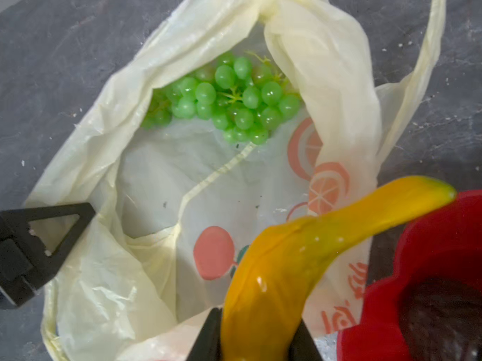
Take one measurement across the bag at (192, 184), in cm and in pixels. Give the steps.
True size: about 33.9 cm
Endpoints: (43, 341), (352, 17)
Size in pixels = sqrt((352 - 43)^2 + (341 - 17)^2) = 448 px
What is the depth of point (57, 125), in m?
0.37
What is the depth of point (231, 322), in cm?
7.6
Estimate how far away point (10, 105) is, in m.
0.43
